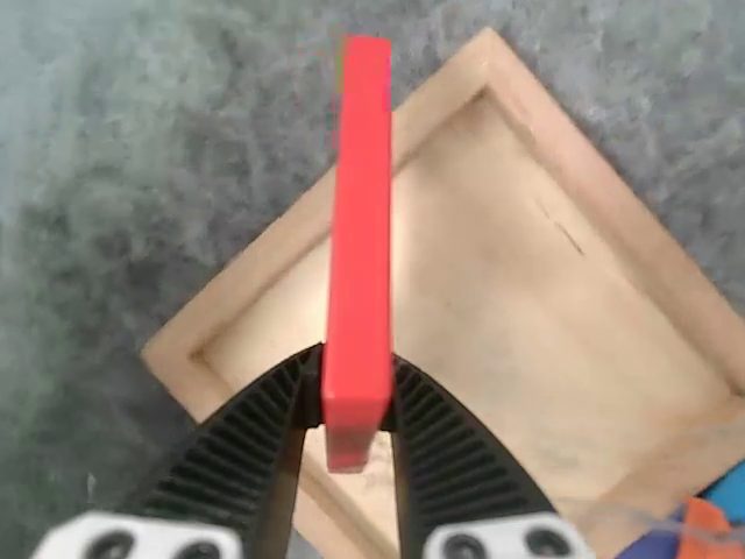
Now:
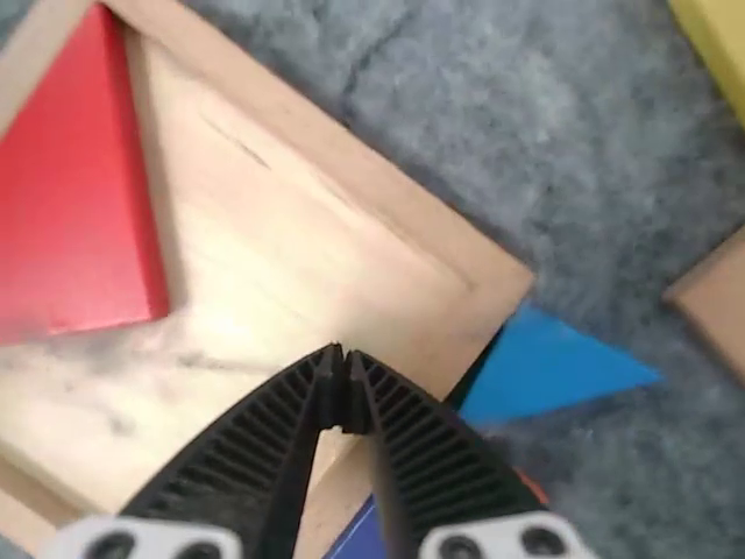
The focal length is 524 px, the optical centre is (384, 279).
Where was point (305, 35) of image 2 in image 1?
[641, 145]
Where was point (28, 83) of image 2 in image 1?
[398, 144]
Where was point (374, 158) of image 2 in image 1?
[687, 268]
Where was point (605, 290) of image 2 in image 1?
out of view
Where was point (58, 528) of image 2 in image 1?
[328, 518]
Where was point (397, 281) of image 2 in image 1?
[674, 374]
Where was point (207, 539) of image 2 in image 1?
on the gripper
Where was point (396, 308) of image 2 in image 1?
[668, 397]
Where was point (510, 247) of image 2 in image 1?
out of view
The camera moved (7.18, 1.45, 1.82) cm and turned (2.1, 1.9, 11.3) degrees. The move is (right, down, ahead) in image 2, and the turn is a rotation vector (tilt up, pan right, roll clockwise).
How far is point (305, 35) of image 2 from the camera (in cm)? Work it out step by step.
Same point in image 1: (641, 145)
Lens distortion: small
Corrected for the turn = (641, 145) rotated by (-2.1, -1.9, -11.3) degrees = (589, 122)
Parallax in x = 589 - 305 = 284 px
Pixels from centre = 589 - 384 = 205 px
Depth = (focal length * move right - pixels from centre * move ahead) / parallax = (524 * 7.18 - 205 * 1.82) / 284 = (3762.32 - 373.1) / 284 = 3389.22 / 284 = 11.9 cm
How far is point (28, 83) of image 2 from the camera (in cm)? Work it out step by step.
Same point in image 1: (398, 144)
Lens distortion: small
Corrected for the turn = (398, 144) rotated by (-2.1, -1.9, -11.3) degrees = (356, 166)
Parallax in x = 356 - 28 = 328 px
Pixels from centre = 356 - 384 = -28 px
Depth = (focal length * move right - pixels from centre * move ahead) / parallax = (524 * 7.18 - (-28) * 1.82) / 328 = (3762.32 - (-50.96)) / 328 = 3813.28 / 328 = 11.6 cm
